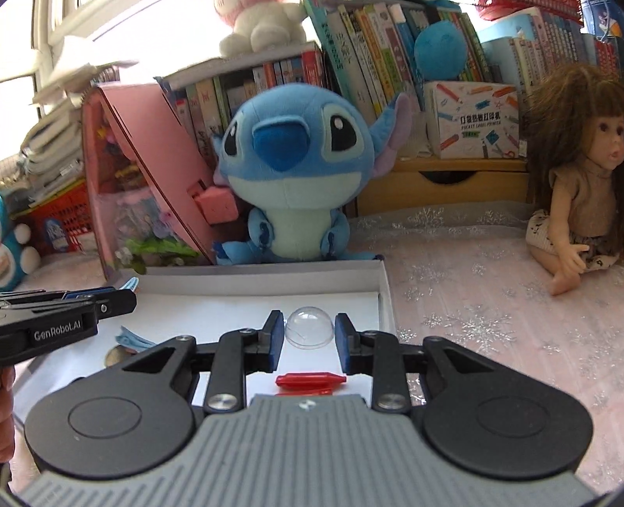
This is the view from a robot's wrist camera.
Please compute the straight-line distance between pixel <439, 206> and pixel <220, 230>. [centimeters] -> Roughly 25.6 centimeters
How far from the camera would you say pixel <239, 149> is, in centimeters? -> Roughly 23.4 centimeters
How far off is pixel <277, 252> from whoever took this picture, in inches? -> Roughly 10.5 inches
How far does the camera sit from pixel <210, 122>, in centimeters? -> Roughly 35.5 centimeters
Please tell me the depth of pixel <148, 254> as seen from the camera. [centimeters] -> Roughly 30.2 centimeters
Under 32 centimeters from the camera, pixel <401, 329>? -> Yes
